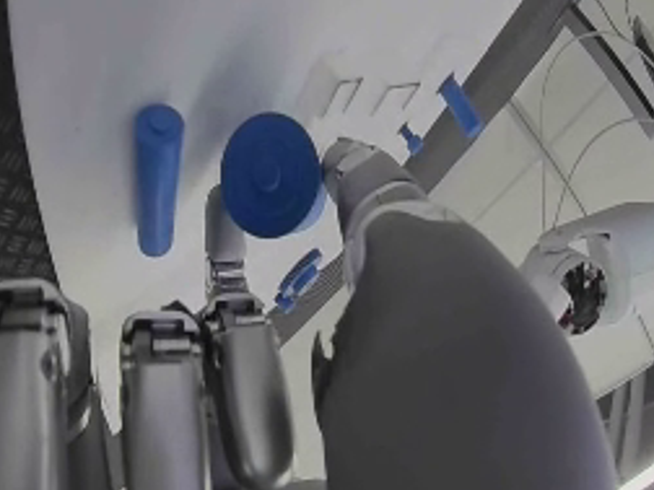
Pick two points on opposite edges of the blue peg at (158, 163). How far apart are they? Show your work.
Real size ≈ 4.7 cm
Endpoints: (158, 105), (158, 255)
Apparent size = 255 - 105 = 150 px
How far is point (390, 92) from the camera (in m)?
0.16
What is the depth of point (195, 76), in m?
0.10
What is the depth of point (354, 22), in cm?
13.4
